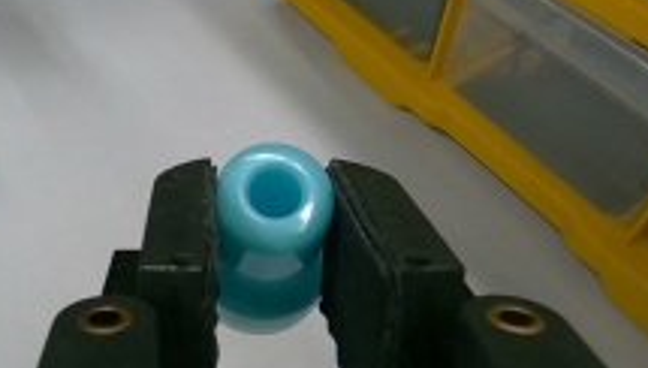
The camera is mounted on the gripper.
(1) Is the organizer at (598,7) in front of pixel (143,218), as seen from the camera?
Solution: Yes.
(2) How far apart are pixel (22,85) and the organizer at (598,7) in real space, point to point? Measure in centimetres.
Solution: 29 centimetres.
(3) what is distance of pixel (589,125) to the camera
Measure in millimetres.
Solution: 295 millimetres.
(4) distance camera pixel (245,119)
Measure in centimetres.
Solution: 36 centimetres.
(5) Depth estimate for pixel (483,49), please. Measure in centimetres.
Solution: 32 centimetres.
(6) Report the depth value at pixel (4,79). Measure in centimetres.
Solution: 36 centimetres.
